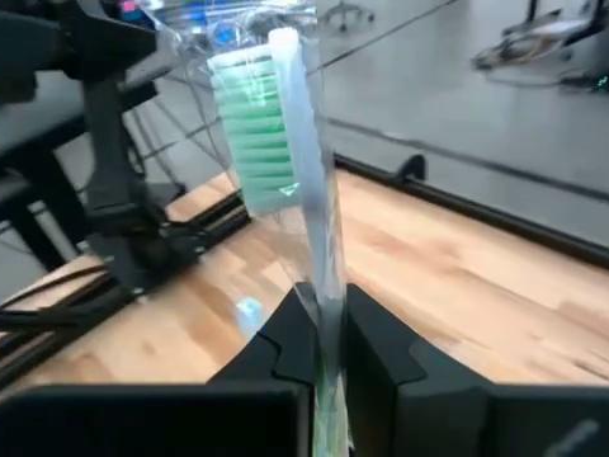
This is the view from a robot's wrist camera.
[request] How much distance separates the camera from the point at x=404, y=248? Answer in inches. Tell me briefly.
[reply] From the viewpoint of this photo, the point at x=404, y=248 is 23.2 inches away.
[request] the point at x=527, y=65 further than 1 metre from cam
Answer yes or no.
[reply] Yes.
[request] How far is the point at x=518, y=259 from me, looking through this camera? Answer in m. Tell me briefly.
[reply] Looking through the camera, the point at x=518, y=259 is about 0.541 metres away.
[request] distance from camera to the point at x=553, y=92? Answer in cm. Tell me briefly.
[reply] The point at x=553, y=92 lies at roughly 276.1 centimetres from the camera.
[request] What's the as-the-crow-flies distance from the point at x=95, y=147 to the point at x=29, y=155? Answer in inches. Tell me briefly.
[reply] The distance separating the point at x=95, y=147 and the point at x=29, y=155 is roughly 16.5 inches.
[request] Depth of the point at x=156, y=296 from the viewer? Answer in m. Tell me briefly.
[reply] The depth of the point at x=156, y=296 is 0.590 metres.
